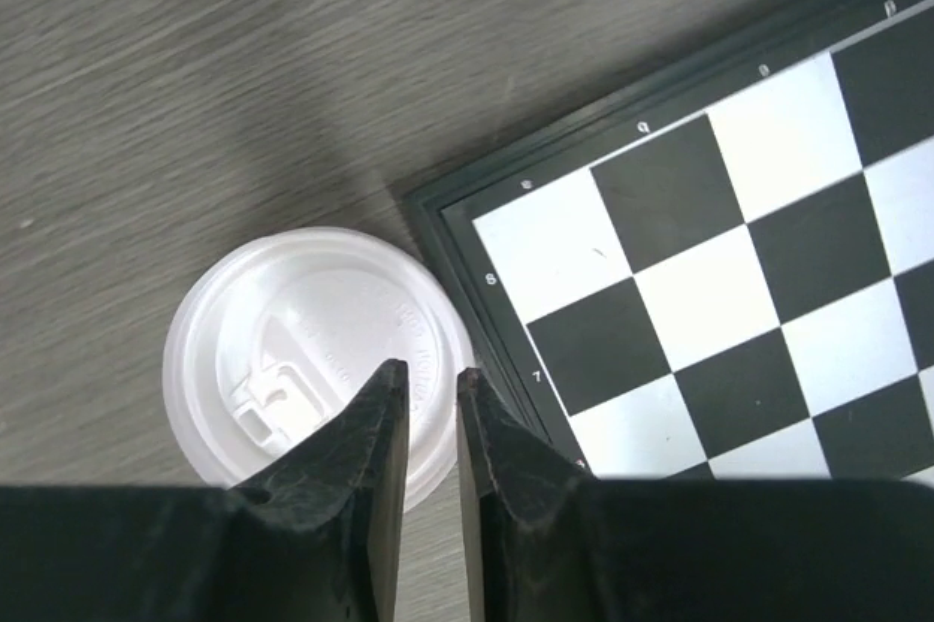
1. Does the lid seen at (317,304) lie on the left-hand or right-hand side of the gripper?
left
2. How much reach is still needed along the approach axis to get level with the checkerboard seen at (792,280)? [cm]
approximately 5cm
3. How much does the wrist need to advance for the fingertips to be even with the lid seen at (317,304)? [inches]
approximately 2in
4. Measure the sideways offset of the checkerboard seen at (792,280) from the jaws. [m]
right 0.11m
